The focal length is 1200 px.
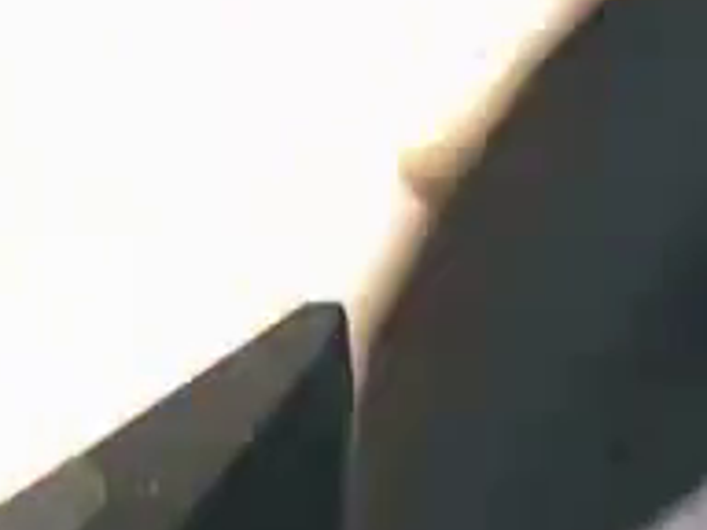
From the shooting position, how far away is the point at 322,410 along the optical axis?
0.09m

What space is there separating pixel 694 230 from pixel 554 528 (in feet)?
0.14

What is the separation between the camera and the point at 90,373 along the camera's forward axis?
0.685 feet

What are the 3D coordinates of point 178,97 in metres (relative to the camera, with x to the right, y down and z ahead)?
(-0.031, -0.031, 0.219)

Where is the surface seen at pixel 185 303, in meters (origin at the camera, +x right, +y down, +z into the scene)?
(-0.028, 0.006, 0.210)

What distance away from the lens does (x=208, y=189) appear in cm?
21.5

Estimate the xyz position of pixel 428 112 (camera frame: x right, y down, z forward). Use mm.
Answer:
(14, -28, 214)

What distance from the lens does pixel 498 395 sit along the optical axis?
163mm

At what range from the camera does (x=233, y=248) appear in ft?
0.69

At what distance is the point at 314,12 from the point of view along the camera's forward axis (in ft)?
0.72

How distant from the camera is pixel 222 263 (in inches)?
8.32

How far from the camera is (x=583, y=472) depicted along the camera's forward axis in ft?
0.52

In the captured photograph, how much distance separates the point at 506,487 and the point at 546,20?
0.09m

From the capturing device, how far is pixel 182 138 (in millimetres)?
218
